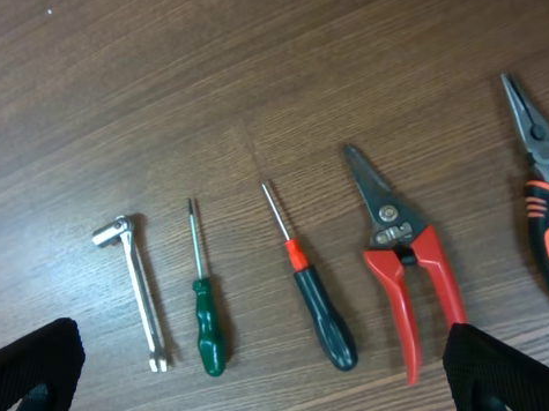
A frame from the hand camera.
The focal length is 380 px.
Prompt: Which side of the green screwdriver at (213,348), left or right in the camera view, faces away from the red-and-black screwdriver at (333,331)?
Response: left

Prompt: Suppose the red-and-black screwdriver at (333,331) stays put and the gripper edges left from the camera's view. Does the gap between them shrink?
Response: no

